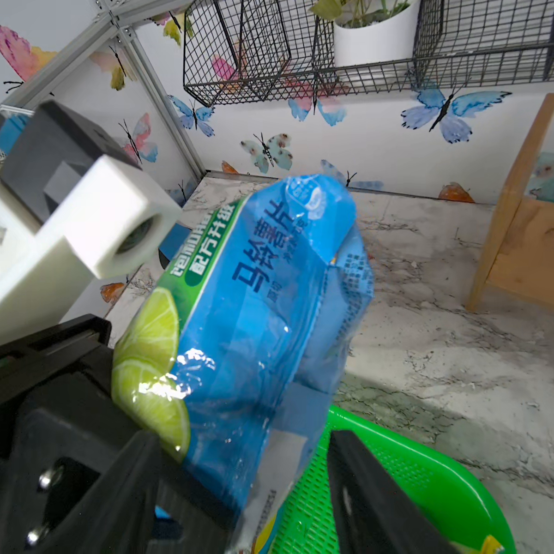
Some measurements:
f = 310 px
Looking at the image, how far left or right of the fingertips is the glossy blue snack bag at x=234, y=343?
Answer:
0.1 centimetres to the left
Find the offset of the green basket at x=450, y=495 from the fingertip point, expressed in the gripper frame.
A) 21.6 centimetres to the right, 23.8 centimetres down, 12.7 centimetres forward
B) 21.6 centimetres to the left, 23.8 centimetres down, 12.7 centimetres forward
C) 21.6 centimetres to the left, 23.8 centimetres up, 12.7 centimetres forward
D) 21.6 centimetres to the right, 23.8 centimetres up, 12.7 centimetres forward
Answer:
A
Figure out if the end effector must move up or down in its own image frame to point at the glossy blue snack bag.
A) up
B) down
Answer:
A
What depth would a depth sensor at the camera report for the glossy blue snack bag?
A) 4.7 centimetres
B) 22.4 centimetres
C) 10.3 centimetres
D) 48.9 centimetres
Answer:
C
